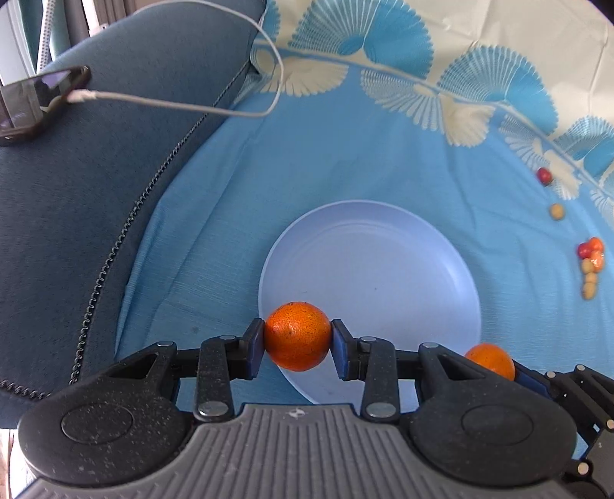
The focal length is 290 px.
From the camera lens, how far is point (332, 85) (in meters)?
0.418

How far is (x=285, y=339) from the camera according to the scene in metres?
0.125

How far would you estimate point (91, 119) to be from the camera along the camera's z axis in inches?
5.85

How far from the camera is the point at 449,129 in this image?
0.384 meters

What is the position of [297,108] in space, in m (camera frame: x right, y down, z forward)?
(-0.002, -0.216, 0.375)

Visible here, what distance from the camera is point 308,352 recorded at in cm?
12.4

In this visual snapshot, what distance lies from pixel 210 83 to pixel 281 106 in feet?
0.379

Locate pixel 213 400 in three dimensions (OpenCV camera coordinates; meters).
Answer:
(-0.022, 0.036, 0.064)

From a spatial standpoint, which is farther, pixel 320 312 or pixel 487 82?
pixel 487 82

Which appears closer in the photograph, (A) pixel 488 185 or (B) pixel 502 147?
(A) pixel 488 185

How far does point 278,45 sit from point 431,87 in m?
0.292

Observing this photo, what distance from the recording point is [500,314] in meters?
0.248

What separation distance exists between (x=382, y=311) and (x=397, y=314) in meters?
0.014

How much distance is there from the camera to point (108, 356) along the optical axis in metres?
0.185

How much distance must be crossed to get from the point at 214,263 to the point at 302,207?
0.340ft

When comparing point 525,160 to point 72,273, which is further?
point 525,160

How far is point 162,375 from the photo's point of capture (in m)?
0.072

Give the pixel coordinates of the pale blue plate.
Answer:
[384, 261]
